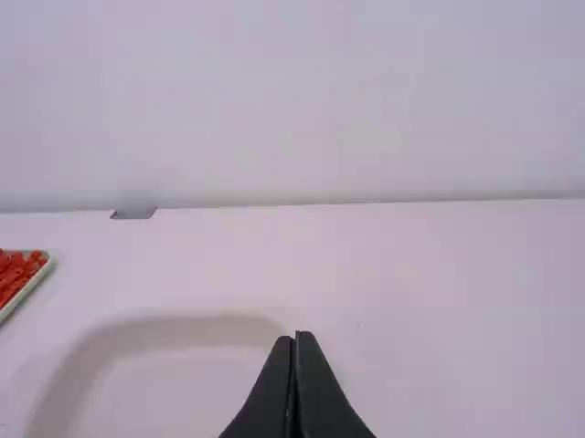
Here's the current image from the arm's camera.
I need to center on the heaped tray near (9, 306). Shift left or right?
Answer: Left
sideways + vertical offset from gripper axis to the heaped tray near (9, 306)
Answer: 0.300 meters to the left, then 0.169 meters down
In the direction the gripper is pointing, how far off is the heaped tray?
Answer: 0.226 meters
